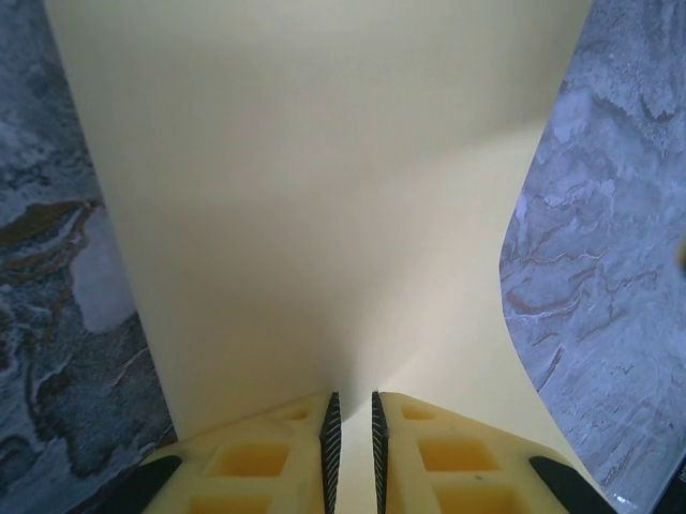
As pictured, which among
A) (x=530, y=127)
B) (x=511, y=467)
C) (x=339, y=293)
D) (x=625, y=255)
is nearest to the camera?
(x=511, y=467)

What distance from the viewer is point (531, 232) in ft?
0.433

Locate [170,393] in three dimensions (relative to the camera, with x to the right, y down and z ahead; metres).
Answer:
(-0.030, 0.023, 0.071)

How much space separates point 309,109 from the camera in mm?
74

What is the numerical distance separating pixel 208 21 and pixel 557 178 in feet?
0.382

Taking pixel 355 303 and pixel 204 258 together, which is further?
pixel 355 303

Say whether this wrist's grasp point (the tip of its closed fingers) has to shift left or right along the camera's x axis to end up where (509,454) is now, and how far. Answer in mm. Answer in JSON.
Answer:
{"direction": "right", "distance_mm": 23}

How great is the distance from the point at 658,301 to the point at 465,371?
0.167 meters

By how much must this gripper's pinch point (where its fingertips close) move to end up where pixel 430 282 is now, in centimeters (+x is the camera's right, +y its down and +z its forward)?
(1.9, -2.9, 1.3)

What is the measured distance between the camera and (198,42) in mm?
61

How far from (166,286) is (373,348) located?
0.164ft

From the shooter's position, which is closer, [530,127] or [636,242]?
[530,127]

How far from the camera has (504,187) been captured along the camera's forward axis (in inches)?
4.64

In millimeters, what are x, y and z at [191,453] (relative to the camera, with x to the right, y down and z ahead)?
(-24, 30, 63)

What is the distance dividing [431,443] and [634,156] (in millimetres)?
161

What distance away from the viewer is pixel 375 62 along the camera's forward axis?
8.0 cm

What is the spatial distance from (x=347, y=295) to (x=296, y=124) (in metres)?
0.036

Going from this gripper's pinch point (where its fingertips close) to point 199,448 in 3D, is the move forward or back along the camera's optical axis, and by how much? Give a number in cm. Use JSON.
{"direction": "back", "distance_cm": 2.8}

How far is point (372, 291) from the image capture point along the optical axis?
0.094m

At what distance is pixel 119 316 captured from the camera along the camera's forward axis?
0.064 meters

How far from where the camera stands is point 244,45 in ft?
0.212

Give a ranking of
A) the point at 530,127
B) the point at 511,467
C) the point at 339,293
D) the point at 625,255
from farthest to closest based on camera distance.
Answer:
the point at 625,255 > the point at 530,127 > the point at 339,293 > the point at 511,467

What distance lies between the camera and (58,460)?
0.205 ft

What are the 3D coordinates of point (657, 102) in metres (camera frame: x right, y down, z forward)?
(0.129, -0.065, 0.174)

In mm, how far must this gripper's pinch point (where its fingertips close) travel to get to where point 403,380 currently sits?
20

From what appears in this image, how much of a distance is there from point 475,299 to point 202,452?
0.274ft

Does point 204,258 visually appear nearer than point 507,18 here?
Yes
